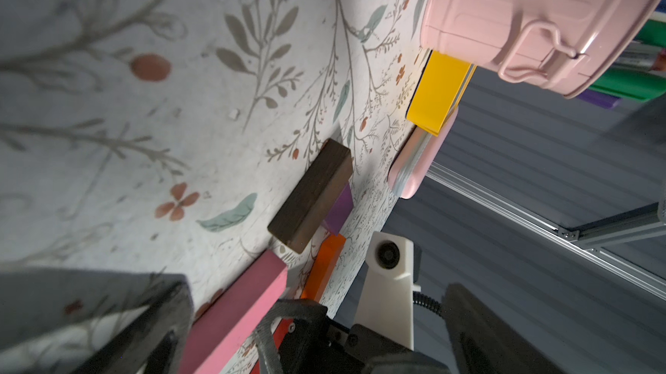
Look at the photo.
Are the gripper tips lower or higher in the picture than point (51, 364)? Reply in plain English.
The gripper tips are higher in the picture.

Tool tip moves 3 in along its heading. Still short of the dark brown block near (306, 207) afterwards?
no

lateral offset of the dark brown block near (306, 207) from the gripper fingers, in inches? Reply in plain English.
Approximately 0.3 in to the left.

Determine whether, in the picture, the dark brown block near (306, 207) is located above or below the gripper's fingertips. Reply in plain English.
In the picture, the dark brown block near (306, 207) is above the gripper's fingertips.

